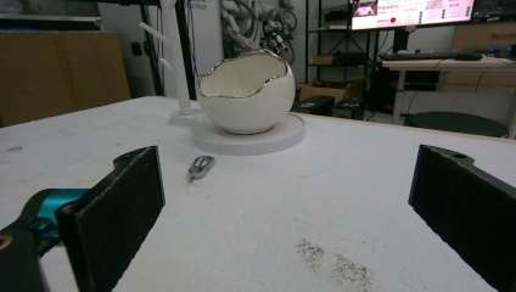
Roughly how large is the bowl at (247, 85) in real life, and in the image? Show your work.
True span ≈ 12.4 cm
Edge pixels: (203, 110), (293, 78)
Span in the image = sqrt((293 - 203)^2 + (110 - 78)^2) = 96 px
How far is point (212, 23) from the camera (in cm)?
228.0
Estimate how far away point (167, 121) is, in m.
0.494
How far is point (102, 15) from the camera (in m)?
2.373
